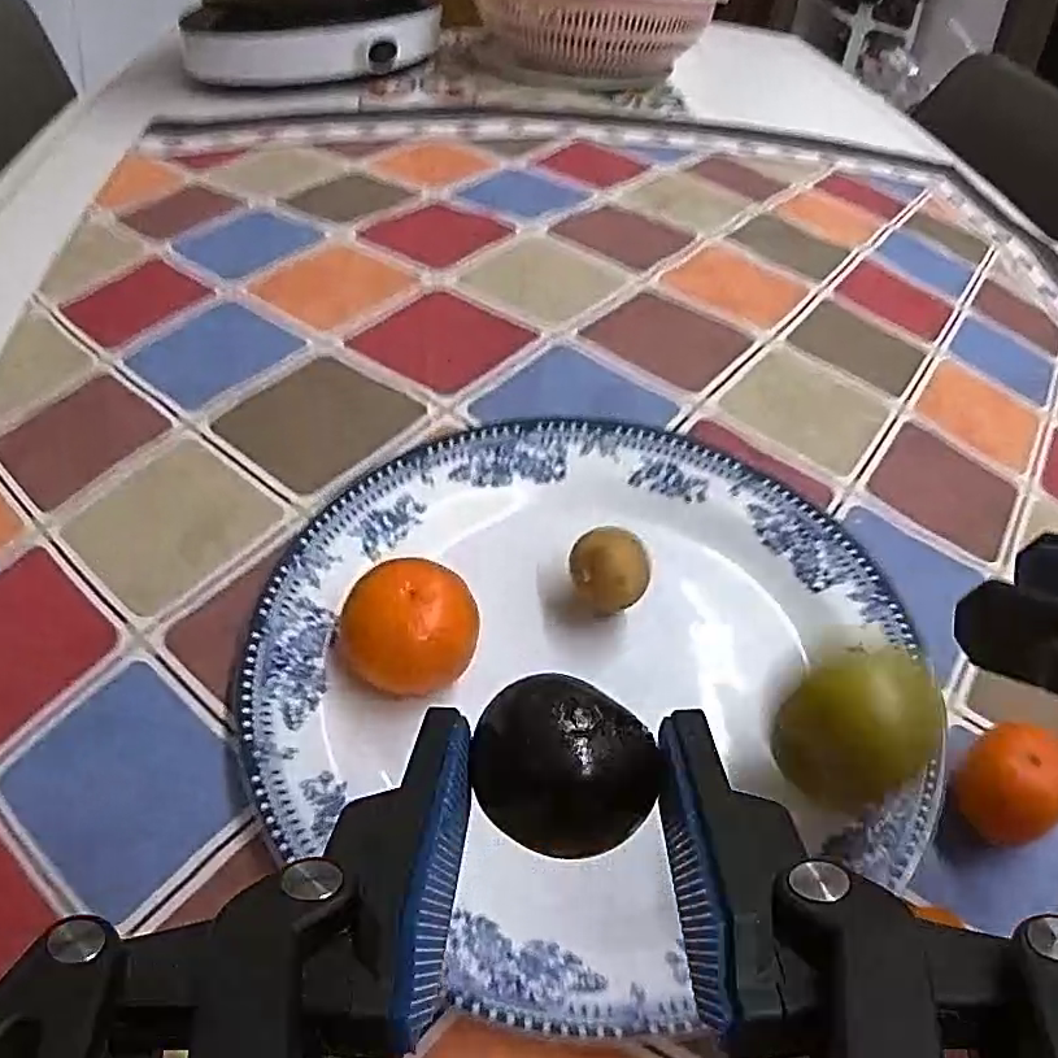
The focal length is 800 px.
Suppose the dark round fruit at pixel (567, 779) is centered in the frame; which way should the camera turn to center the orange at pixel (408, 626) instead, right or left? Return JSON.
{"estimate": "left"}
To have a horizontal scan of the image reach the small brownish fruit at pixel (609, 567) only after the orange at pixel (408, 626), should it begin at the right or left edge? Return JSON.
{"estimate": "left"}
